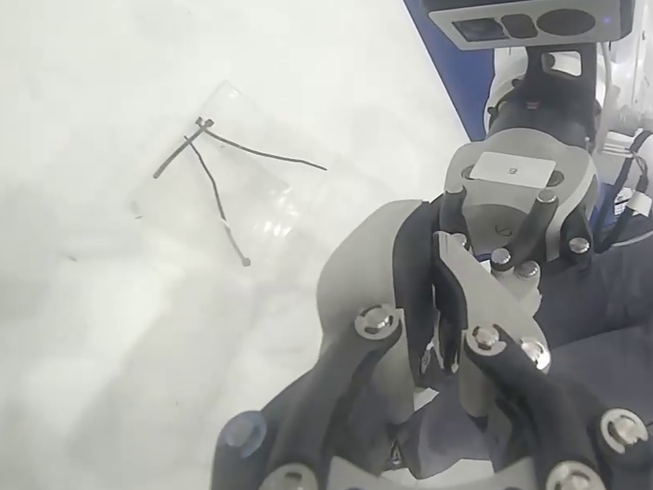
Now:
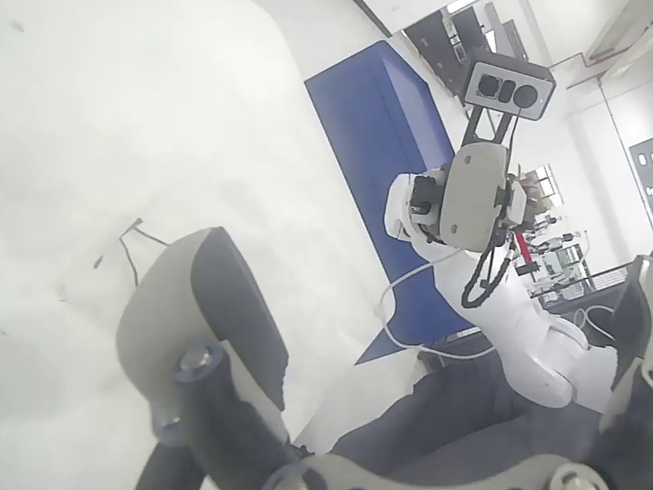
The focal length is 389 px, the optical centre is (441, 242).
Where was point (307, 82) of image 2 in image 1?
out of view
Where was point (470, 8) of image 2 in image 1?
out of view
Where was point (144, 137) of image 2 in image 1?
[202, 21]
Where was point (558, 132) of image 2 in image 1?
out of view
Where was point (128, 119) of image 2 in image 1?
[181, 0]
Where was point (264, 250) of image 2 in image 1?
[351, 149]
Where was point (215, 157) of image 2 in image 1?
[286, 42]
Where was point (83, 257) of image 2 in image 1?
[152, 164]
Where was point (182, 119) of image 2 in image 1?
out of view
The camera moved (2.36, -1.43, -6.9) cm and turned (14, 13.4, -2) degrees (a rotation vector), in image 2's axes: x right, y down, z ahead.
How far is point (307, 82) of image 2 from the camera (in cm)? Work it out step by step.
Match in image 1: out of view, so can't triangulate
Estimated depth ≈ 79.1 cm
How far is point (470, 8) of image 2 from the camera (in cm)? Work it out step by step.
Match in image 1: out of view, so can't triangulate
Estimated depth ≈ 536.7 cm
